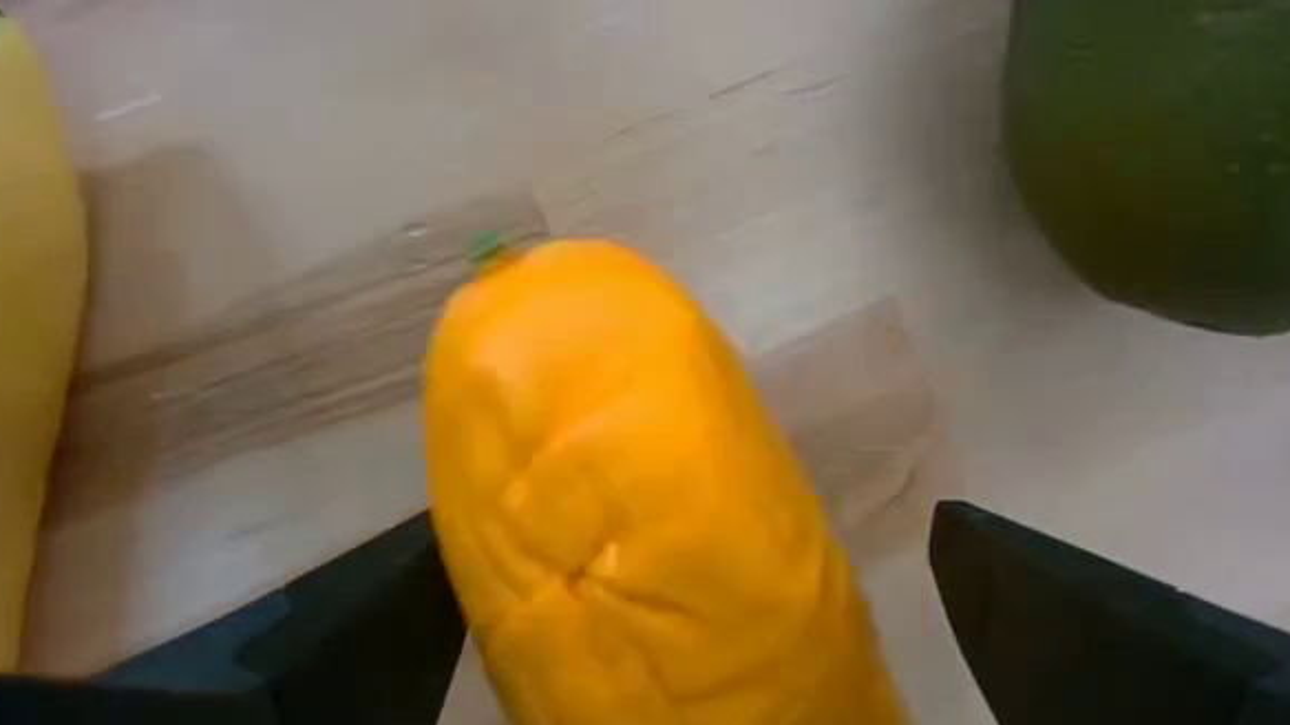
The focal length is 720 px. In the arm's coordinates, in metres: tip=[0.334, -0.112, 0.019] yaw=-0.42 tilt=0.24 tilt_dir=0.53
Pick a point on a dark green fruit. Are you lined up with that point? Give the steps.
Dark green fruit: at (1176, 98)
Spot straight below the gripper: (710, 529)
Error right in the image ≈ 0.040 m
Error up in the image ≈ 0.056 m
Image right, in the arm's axes = (cos(yaw), sin(yaw)) = (cos(-0.42), sin(-0.42)) = (0.913, -0.408)
Image up, in the arm's axes = (-sin(yaw), cos(yaw)) = (0.408, 0.913)
Move = error right * image right + error up * image up = 0.040 * (0.913, -0.408) + 0.056 * (0.408, 0.913) = (0.059, 0.035) m
Goal = tip + move = (0.334, -0.112) + (0.059, 0.035) = (0.393, -0.077) m
Length of the move = sqrt(0.059^2 + 0.035^2) = 0.069 m
Lined up (within 0.02 m)? 0.069 >= 0.02, so no
